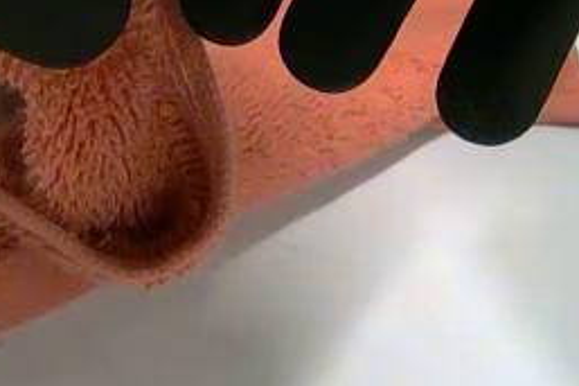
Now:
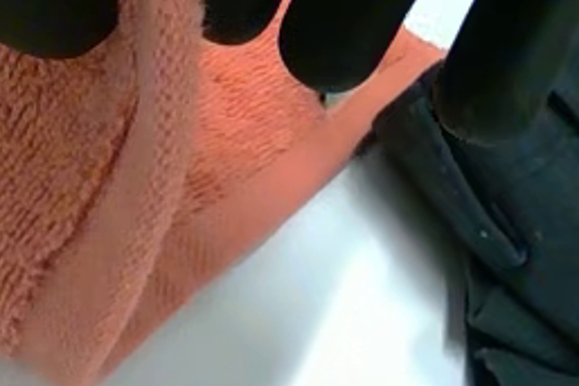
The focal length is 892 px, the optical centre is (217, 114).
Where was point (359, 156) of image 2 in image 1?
out of view
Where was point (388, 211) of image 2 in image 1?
out of view
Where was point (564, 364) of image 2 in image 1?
out of view
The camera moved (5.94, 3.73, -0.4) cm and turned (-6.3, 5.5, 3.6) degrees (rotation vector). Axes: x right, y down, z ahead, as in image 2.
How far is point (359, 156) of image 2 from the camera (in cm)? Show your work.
In image 1: out of view, so can't triangulate
Depth ≈ 28.4 cm
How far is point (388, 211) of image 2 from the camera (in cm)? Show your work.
In image 1: out of view, so can't triangulate
Depth ≈ 27.6 cm
